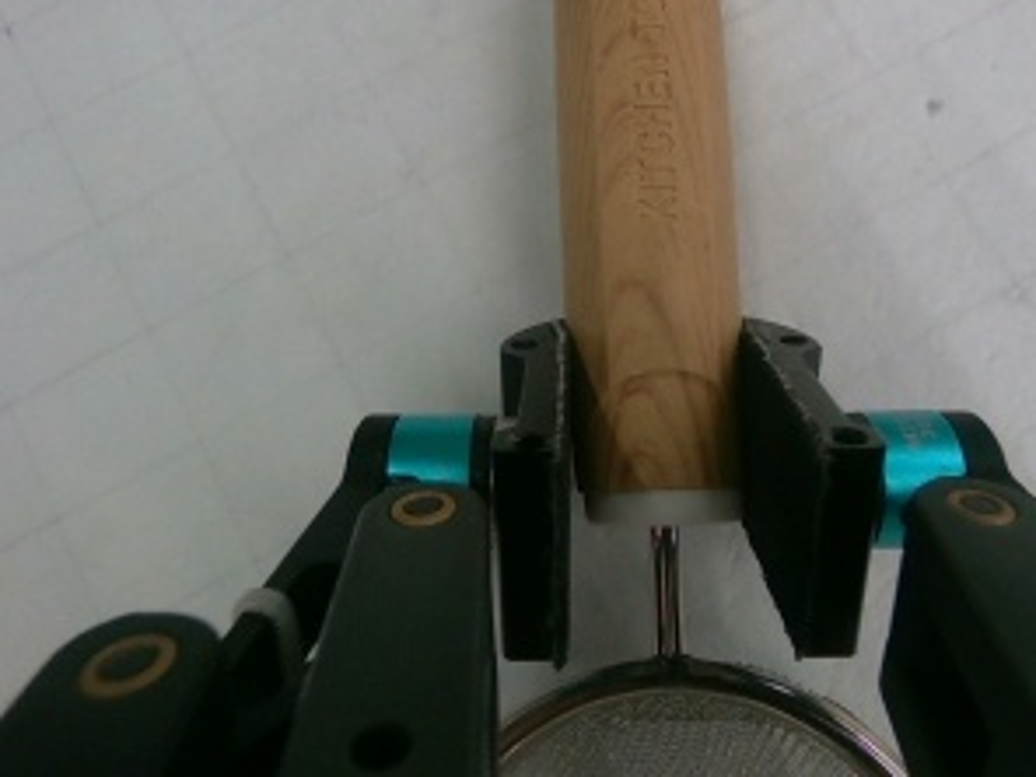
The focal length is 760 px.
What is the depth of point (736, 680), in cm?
8.6
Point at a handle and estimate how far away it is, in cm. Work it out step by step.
Pixel: (642, 85)
Endpoints: (566, 232), (734, 227)
Apparent span = √((734 - 566)² + (232 - 227)²) = 168 px
Actual span ≈ 2.0 cm
Depth = focal length × actual span / apparent span = 760 × 2.0 / 168 = 9.0 cm
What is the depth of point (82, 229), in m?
0.120
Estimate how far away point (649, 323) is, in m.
0.084
